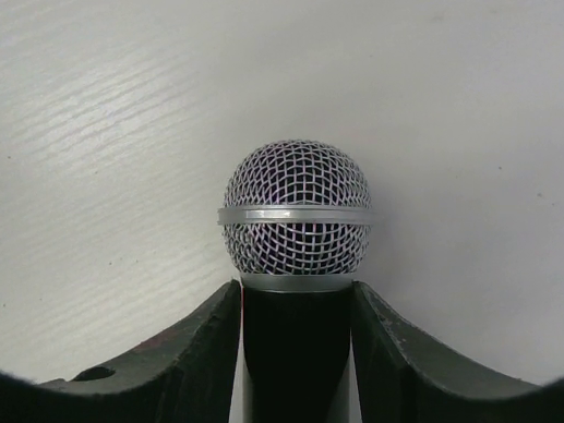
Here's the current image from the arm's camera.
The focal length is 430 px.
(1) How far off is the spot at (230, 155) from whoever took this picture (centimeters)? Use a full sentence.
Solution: The photo places the spot at (230, 155) at a depth of 16.9 centimeters.
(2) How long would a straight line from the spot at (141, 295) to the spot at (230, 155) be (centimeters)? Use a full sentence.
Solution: The straight-line distance between the spot at (141, 295) and the spot at (230, 155) is 6.4 centimeters.
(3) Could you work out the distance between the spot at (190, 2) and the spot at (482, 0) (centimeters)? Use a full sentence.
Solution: From the spot at (190, 2) to the spot at (482, 0) it is 11.6 centimeters.
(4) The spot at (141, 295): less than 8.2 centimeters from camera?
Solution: No
